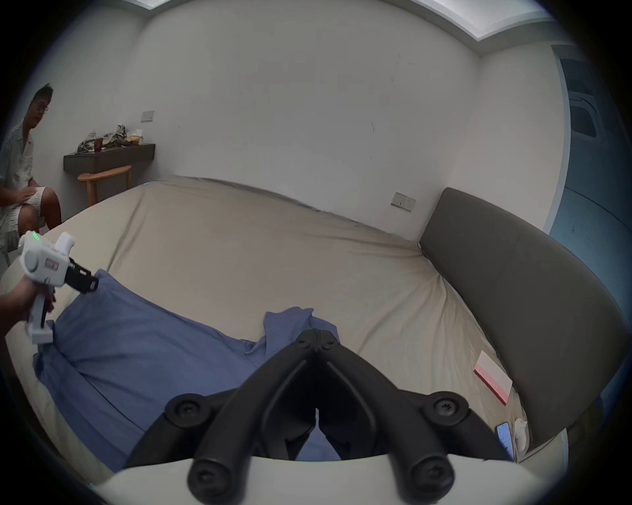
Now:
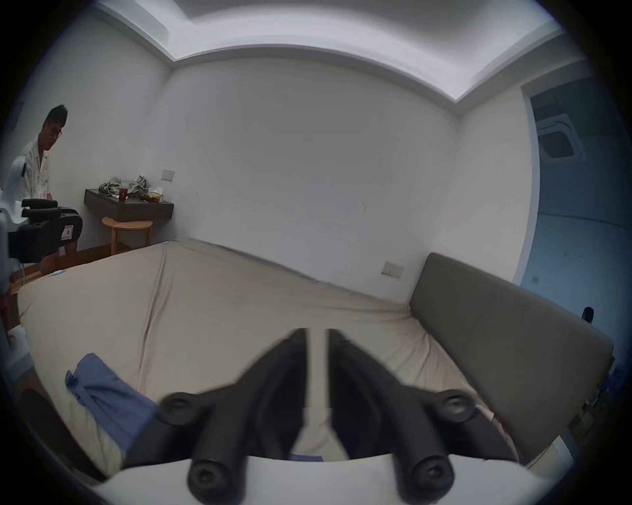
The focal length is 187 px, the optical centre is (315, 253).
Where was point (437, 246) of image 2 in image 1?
[453, 182]
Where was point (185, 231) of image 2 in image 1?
[169, 169]
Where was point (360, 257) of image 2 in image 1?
[367, 184]
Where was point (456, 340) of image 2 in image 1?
[475, 287]
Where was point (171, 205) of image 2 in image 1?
[152, 146]
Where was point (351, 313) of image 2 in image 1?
[357, 246]
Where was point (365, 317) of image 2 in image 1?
[374, 250]
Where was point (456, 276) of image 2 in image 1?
[477, 215]
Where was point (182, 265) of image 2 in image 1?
[159, 202]
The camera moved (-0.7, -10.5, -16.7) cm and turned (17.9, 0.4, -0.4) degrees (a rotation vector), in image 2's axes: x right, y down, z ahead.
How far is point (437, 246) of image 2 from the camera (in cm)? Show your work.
Match in image 1: (453, 182)
Lens distortion: too large to triangulate
Estimated depth ≈ 134.0 cm
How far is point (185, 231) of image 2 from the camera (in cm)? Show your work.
Match in image 1: (169, 169)
Lens distortion: too large to triangulate
Estimated depth ≈ 142.4 cm
